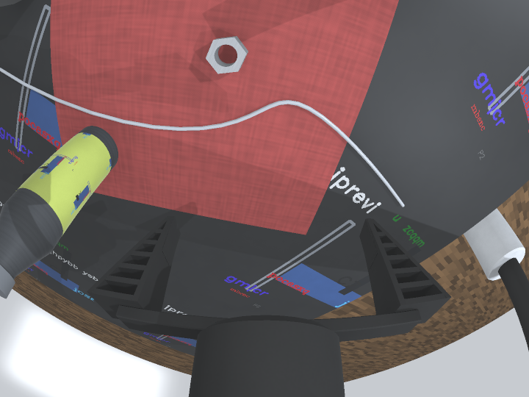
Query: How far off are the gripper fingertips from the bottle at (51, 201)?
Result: It's 155 mm.
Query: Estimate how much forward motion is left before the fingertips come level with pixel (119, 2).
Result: 108 mm more.
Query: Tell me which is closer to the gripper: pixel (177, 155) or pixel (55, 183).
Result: Pixel (177, 155) sits closer.
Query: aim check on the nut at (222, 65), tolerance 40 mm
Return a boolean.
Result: false
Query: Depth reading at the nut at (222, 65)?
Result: Maybe 171 mm.
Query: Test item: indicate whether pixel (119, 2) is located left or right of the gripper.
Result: Left for pixel (119, 2).
